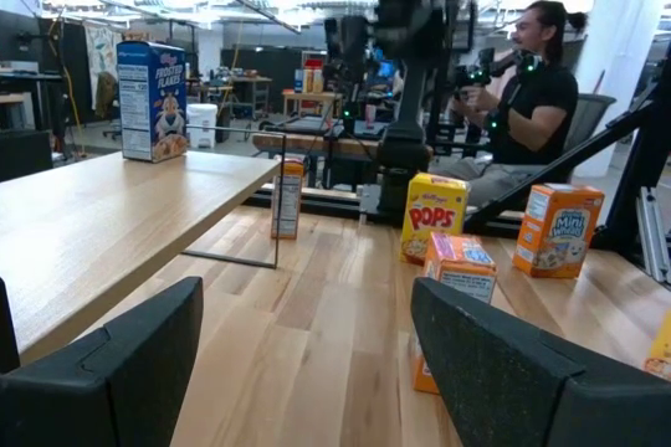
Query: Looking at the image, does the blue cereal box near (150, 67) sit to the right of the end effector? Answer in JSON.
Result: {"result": false}
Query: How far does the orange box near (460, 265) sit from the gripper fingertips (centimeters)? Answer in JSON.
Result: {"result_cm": 22.9}
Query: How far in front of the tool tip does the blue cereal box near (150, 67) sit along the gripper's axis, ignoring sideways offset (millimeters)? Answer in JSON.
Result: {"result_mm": 345}
